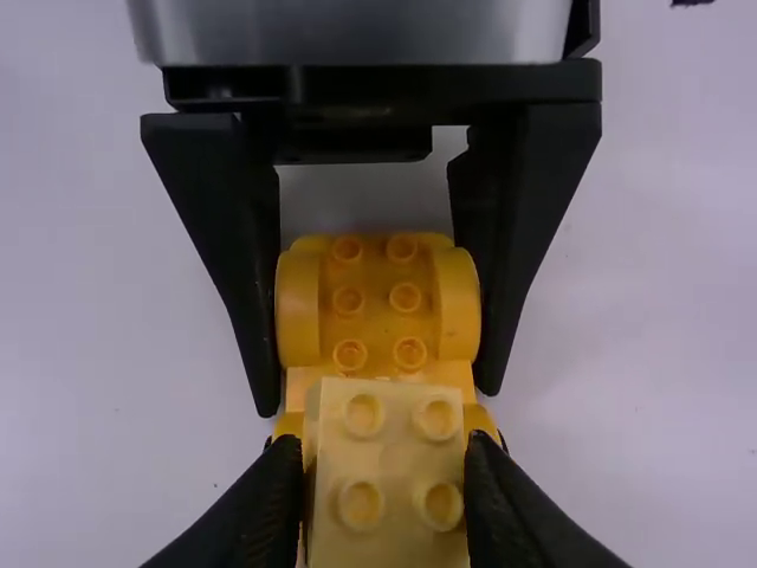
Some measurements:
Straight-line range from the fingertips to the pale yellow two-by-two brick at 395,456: 0.6 centimetres.
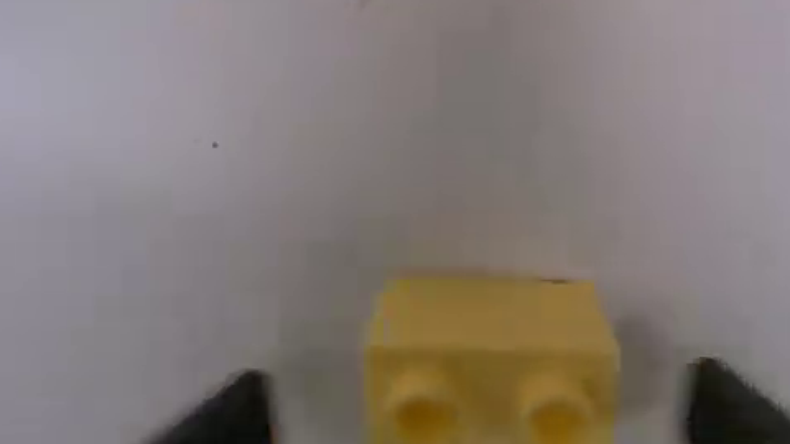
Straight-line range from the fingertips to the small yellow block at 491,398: 1.7 centimetres.
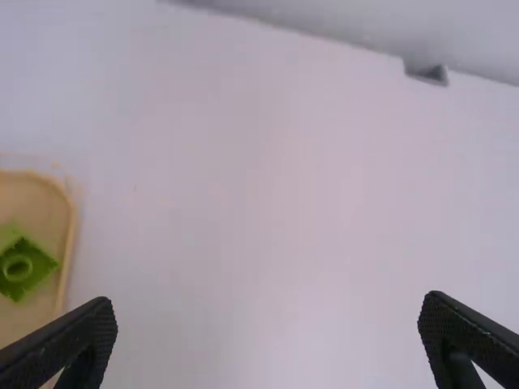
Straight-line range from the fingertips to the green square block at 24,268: 17.9 centimetres.
